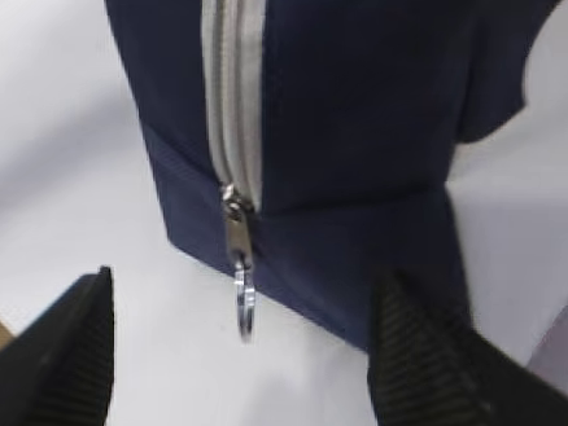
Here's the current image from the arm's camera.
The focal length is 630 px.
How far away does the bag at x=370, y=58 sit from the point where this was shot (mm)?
Roughly 134 millimetres.

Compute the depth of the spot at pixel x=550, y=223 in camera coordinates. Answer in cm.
Roughly 28 centimetres.

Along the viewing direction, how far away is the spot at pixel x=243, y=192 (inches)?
Roughly 7 inches.

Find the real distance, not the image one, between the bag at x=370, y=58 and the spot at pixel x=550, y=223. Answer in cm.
Roughly 17 centimetres.

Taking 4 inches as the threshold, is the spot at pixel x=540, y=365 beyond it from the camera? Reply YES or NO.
YES.

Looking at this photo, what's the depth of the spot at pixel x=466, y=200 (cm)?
Roughly 29 centimetres.

